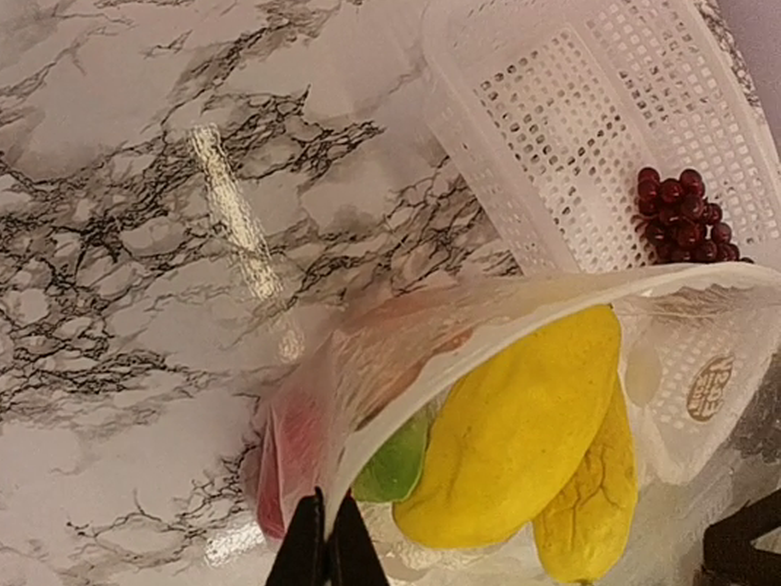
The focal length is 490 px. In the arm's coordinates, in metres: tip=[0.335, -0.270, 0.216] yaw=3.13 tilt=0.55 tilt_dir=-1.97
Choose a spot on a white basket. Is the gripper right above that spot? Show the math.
White basket: at (578, 73)
Where the gripper would land: (253, 373)
Offset right in the image ≈ 0.270 m
Offset up in the image ≈ 0.228 m
Image right, in the arm's axes = (cos(yaw), sin(yaw)) = (cos(3.13), sin(3.13)) = (-1.000, 0.012)
Image up, in the arm's axes = (-sin(yaw), cos(yaw)) = (-0.012, -1.000)
Move = offset right * image right + offset up * image up = 0.270 * (-1.000, 0.012) + 0.228 * (-0.012, -1.000) = (-0.273, -0.225) m
Target = tip + move = (0.335, -0.270) + (-0.273, -0.225) = (0.062, -0.495) m
Length of the move = sqrt((-0.273)^2 + (-0.225)^2) = 0.354 m
Lined up (within 0.02 m)? 0.354 >= 0.02, so no
